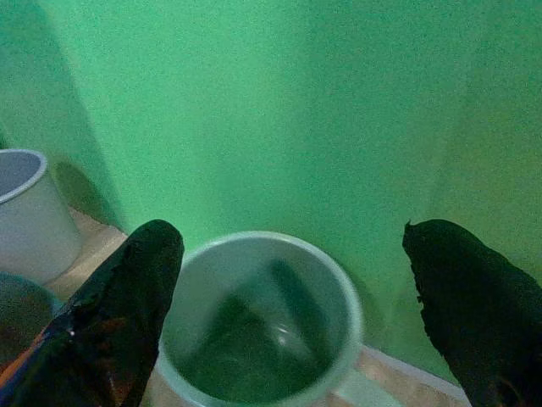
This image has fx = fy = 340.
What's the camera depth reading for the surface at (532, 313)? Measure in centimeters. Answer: 6.1 centimetres
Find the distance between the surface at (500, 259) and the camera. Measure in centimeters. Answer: 7.4 centimetres
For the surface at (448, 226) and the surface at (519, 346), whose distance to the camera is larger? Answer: the surface at (448, 226)
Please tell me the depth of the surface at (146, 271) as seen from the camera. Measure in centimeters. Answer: 7.5 centimetres
